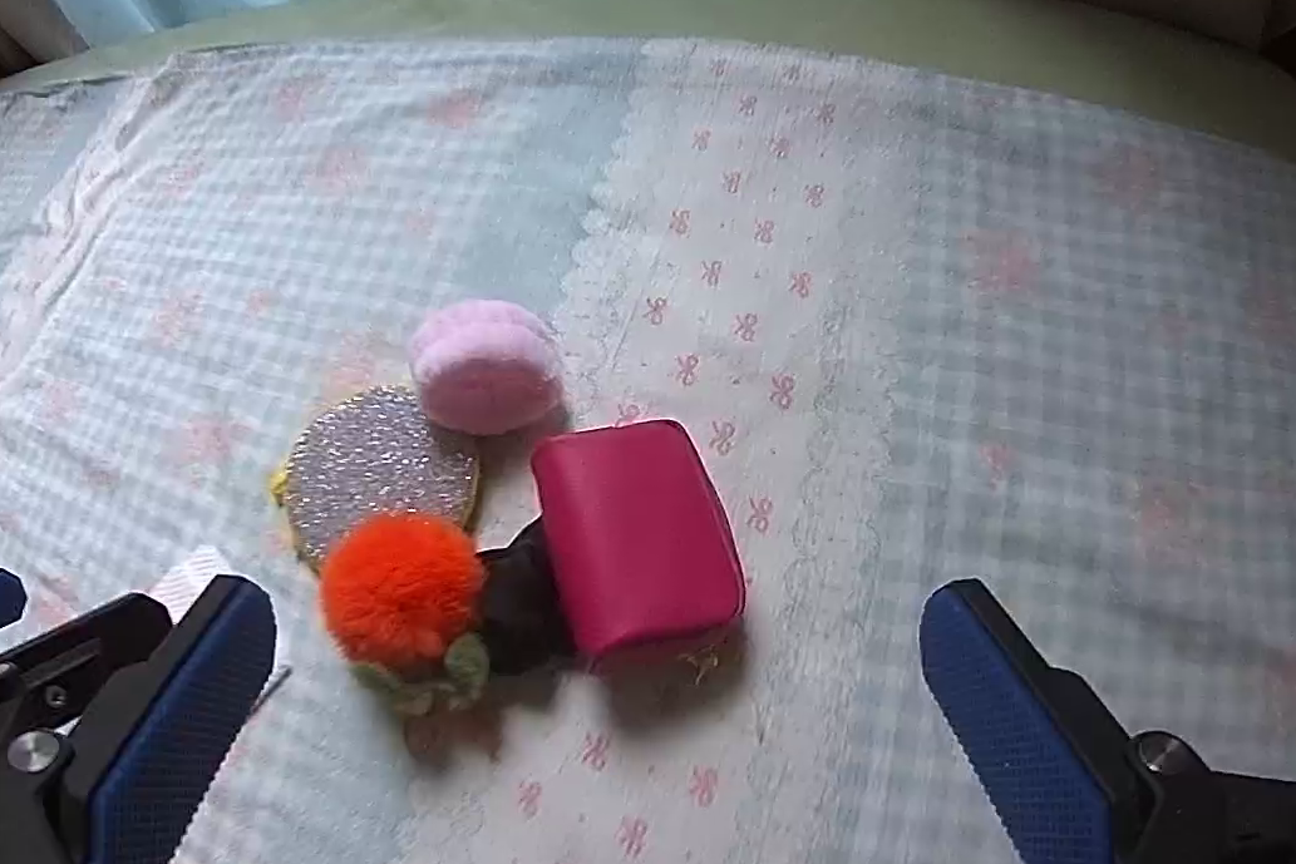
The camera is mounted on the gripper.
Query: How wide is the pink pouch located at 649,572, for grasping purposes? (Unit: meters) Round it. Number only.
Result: 0.07
